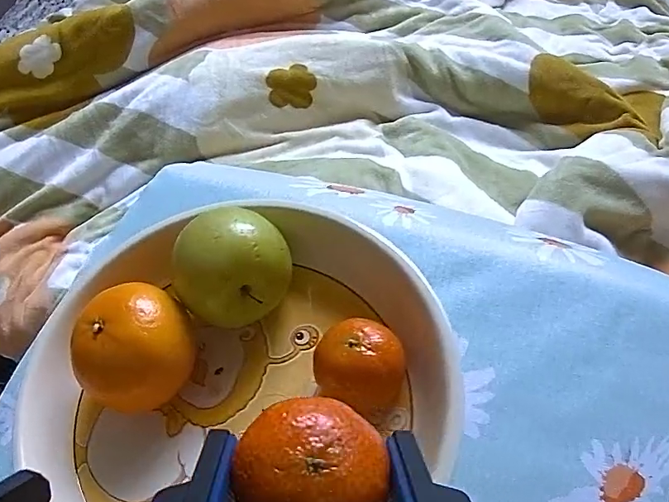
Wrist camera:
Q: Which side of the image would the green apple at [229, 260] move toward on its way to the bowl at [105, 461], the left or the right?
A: left
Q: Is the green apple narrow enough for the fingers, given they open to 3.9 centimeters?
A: nope
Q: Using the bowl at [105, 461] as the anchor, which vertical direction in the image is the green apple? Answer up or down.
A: up
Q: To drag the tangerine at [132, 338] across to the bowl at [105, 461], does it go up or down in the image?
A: down
